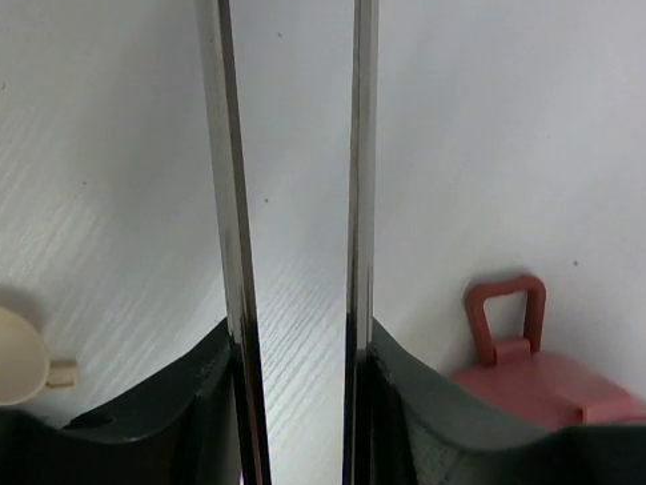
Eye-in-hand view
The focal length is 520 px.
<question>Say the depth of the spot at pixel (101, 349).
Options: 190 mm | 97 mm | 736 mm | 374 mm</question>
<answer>190 mm</answer>
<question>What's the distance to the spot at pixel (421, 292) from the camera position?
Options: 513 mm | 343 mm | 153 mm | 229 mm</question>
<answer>229 mm</answer>
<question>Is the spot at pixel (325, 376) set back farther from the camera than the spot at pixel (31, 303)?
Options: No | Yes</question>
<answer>Yes</answer>
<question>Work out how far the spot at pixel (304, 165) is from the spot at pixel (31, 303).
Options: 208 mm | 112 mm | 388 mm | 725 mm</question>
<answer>112 mm</answer>
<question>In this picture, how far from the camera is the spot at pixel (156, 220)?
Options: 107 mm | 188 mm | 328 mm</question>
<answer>188 mm</answer>
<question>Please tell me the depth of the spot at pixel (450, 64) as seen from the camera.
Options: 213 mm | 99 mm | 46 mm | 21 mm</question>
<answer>213 mm</answer>
